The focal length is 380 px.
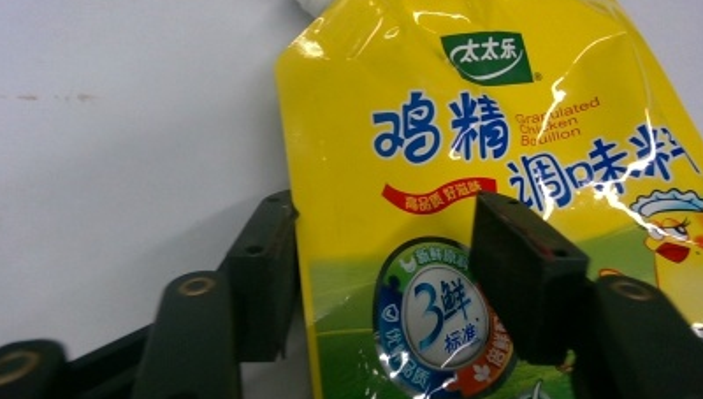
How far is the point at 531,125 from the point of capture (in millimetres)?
123

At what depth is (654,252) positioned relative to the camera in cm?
10.3

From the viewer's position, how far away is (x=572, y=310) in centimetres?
6.7

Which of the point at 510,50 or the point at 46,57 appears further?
the point at 510,50

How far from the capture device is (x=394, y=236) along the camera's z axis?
101 mm

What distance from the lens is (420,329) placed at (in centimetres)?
9.4

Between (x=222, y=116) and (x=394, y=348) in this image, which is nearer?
(x=394, y=348)

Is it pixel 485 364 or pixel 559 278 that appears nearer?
pixel 559 278

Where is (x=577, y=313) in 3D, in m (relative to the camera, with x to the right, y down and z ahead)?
(0.040, 0.020, 0.066)

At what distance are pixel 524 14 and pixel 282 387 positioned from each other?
0.475 feet

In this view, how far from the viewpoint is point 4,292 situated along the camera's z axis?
91 millimetres

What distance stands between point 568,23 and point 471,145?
6.7cm

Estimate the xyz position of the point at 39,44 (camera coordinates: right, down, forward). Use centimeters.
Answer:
(-9.0, -4.4, 10.9)

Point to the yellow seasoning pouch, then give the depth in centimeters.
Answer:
(505, 180), 11.6 centimeters

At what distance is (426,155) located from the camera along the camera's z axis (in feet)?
0.364

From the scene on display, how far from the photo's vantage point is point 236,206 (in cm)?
10.7

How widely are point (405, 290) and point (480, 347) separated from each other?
24 millimetres

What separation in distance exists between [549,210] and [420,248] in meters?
0.041
